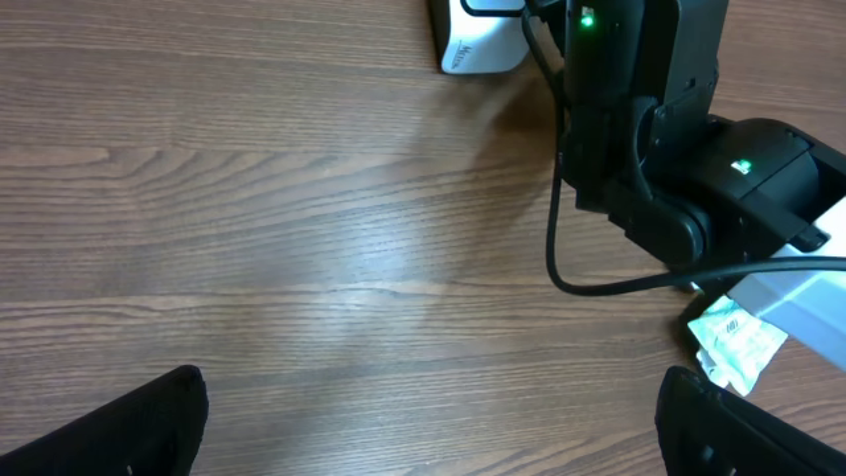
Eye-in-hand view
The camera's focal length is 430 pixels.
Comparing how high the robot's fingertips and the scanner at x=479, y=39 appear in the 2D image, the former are lower.
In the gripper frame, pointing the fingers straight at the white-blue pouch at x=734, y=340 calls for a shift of 296 millimeters right and 194 millimeters down.
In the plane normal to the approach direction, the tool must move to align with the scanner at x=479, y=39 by 50 millimeters right and 64 millimeters up.
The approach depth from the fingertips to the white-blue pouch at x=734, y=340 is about 253 millimeters.
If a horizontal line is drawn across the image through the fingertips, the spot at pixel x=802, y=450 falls below it.
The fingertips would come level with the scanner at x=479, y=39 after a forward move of 368 millimeters.
